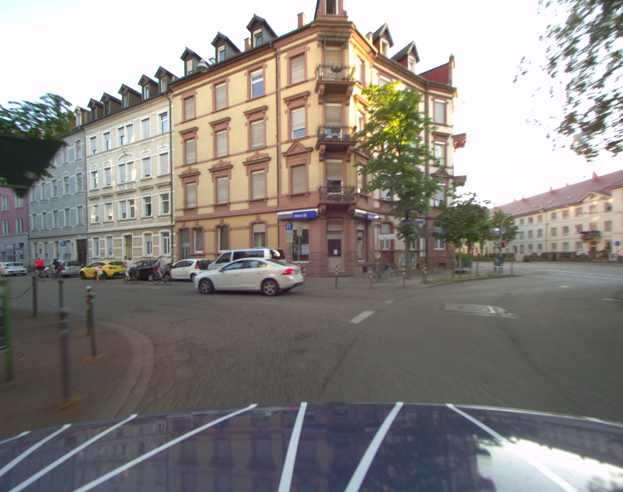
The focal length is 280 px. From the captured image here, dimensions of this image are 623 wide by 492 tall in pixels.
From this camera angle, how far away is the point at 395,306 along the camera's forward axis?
895 centimetres

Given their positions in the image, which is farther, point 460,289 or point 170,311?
point 460,289

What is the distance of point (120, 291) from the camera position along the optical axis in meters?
13.6

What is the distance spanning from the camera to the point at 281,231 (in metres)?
19.2

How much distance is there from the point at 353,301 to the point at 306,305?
1.90 metres

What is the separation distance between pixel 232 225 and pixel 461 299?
16.2m

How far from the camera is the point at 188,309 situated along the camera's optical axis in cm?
865

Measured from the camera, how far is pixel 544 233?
194ft

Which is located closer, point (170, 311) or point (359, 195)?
point (170, 311)

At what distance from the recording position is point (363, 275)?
62.4 feet

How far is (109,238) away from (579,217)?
71387mm

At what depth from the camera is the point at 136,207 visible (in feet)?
86.0

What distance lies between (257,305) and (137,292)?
757cm

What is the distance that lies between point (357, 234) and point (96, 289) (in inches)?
656

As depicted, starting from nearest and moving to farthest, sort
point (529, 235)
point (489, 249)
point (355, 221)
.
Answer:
point (355, 221)
point (529, 235)
point (489, 249)

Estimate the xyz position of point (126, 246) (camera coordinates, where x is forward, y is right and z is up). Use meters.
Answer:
(27.23, -18.11, -0.01)

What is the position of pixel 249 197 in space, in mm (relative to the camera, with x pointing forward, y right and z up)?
(20582, -4485, 3469)

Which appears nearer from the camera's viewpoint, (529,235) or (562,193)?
(562,193)

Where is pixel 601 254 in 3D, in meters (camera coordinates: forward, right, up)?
(43.45, 43.31, -1.32)

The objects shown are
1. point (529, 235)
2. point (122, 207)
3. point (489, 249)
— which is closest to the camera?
point (122, 207)

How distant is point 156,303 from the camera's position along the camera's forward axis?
9744mm

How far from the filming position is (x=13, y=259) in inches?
1470

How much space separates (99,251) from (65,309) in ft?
79.8
